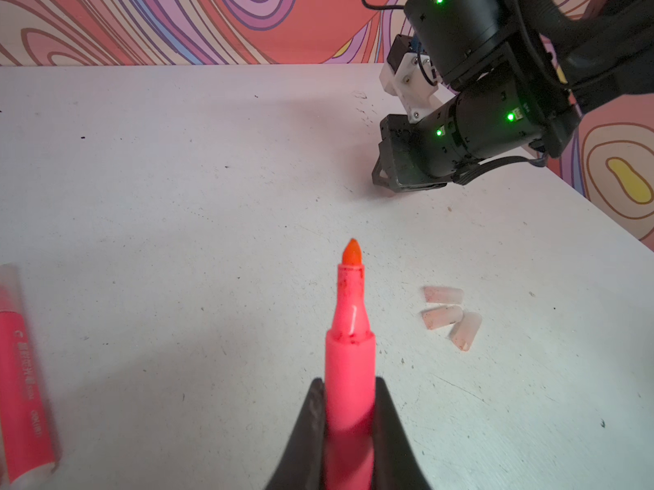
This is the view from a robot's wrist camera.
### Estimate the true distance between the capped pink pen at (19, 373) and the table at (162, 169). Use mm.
191 mm.

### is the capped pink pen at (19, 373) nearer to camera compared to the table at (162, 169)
Yep.

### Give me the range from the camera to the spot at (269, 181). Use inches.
12.7 in.

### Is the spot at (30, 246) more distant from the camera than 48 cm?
Nope.

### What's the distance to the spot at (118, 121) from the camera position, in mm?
323 mm.

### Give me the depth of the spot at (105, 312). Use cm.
20.7 cm.

